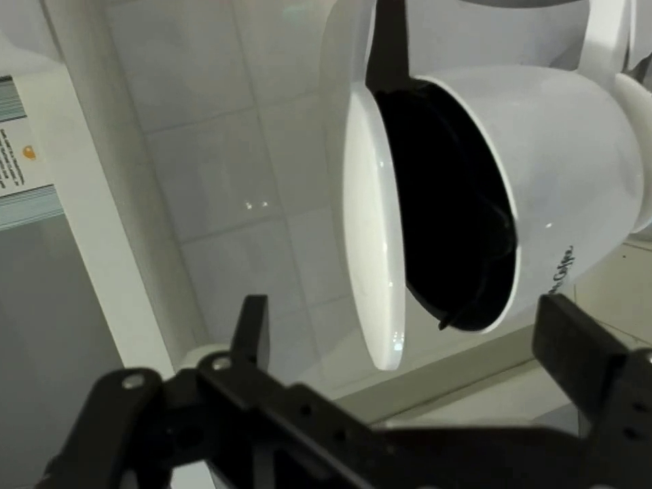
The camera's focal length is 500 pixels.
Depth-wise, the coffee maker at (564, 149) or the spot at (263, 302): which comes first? the spot at (263, 302)
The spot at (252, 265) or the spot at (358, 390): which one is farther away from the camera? the spot at (358, 390)
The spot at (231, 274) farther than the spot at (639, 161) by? 10.4 inches
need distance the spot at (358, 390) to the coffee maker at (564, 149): 17.5 inches
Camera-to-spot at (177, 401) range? 4.3 inches
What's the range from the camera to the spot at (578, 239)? 9.1 inches
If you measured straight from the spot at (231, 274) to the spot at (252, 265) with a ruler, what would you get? 0.9 inches
